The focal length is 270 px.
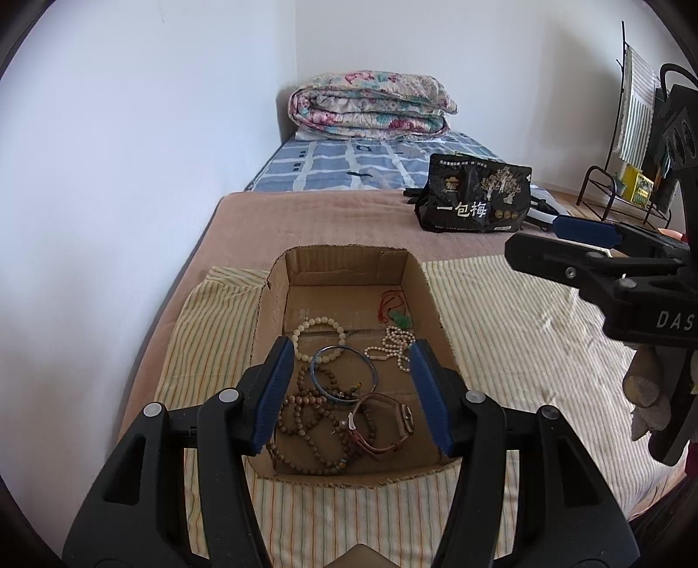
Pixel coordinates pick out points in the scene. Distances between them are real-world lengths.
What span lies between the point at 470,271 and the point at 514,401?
218 mm

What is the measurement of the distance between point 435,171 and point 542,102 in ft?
5.841

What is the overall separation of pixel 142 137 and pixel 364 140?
95.3 cm

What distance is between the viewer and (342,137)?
1059 mm

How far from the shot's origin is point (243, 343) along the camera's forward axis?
29.2 centimetres

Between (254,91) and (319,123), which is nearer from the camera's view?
(254,91)

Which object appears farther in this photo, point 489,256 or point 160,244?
point 489,256

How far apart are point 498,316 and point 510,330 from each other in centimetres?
2.7

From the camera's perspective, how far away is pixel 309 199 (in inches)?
22.41

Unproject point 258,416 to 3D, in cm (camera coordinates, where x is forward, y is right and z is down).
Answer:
(7.2, -2.8, 4.4)

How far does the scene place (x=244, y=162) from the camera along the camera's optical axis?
67.4 centimetres

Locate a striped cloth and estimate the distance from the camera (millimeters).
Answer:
[502, 315], 331 millimeters

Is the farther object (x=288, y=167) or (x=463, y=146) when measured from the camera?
(x=463, y=146)

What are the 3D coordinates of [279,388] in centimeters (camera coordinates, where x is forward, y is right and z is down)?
(9.5, -2.7, 4.3)

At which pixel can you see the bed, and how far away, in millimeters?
(332, 214), 525 millimeters

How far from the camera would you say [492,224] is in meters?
0.478

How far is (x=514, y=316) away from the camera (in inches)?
12.88

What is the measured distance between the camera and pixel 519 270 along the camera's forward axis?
11.1 cm

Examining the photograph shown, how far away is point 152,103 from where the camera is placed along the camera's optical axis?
256 millimetres
